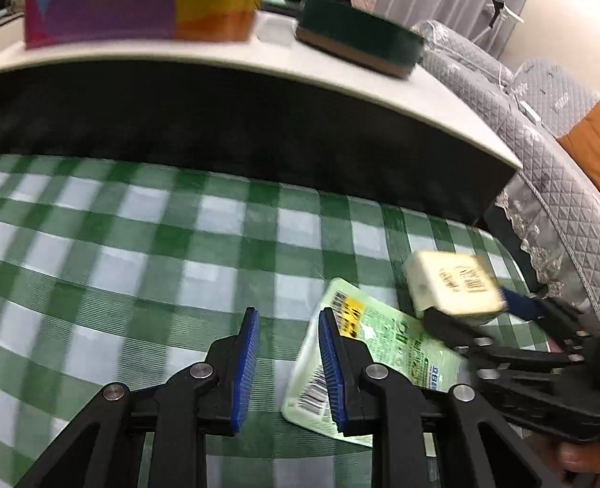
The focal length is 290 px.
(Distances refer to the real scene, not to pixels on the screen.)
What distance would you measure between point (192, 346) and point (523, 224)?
88.6 cm

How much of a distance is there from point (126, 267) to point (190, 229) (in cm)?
5.2

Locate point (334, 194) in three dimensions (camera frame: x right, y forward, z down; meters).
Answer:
(0.030, 0.252, -0.043)

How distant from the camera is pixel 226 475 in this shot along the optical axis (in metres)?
0.106

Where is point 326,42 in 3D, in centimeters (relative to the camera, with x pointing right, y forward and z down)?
(2.7, 22.7, -19.0)

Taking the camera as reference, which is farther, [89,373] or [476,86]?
[476,86]

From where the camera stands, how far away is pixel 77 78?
146 millimetres

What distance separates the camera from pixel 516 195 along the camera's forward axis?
2.285 feet

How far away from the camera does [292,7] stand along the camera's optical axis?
43.5 cm

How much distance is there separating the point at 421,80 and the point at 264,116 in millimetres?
250

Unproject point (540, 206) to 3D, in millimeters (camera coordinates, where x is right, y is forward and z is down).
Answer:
(677, 609, -104)

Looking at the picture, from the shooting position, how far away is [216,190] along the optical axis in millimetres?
216

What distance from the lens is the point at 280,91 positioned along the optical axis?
7.10 inches

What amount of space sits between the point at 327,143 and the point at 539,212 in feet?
2.503

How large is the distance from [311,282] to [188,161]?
0.452ft

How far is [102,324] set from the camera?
0.133 meters

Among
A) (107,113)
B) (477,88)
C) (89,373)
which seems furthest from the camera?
(477,88)

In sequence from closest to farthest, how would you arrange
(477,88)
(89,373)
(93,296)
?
1. (89,373)
2. (93,296)
3. (477,88)

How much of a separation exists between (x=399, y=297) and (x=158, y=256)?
0.171m

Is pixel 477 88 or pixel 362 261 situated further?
pixel 477 88

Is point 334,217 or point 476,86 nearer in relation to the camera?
point 334,217

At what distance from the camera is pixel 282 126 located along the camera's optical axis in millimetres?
202

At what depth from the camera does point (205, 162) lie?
222mm
